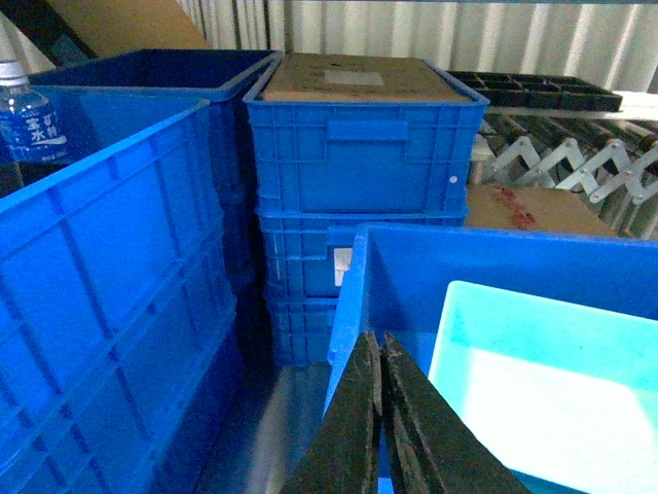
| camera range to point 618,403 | 503 mm |
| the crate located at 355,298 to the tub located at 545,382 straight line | 297 mm |
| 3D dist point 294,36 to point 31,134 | 1176 mm |
